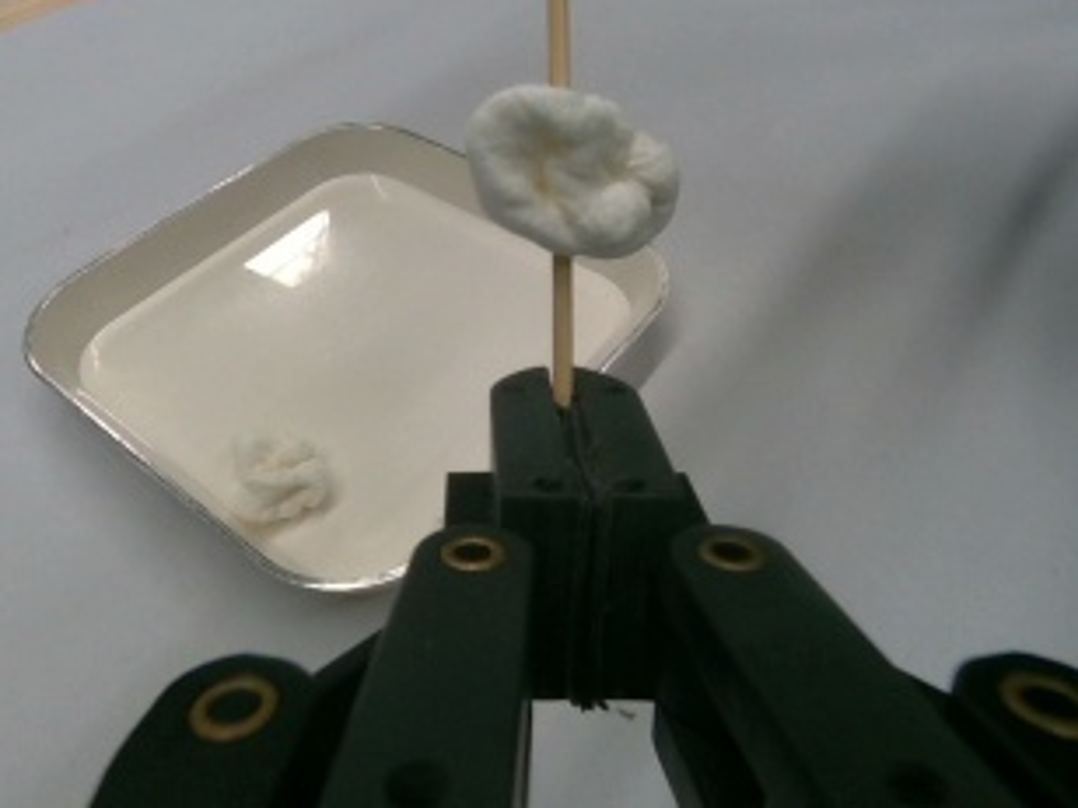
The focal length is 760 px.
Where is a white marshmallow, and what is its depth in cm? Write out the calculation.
Position in the image: (572, 169)
Edge pixels: (531, 241), (607, 99)
Size in pixels = √((607 − 531)² + (241 − 99)²) = 161 px
True size ≈ 2.0 cm
Distance from the camera = focal length × true size ÷ size in pixels = 760 × 2.0 ÷ 161 = 9.4 cm
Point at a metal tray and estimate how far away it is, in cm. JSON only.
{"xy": [120, 285], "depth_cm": 24.1}
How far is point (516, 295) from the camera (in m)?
0.248
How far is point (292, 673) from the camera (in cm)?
6.2
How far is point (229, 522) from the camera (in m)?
0.179
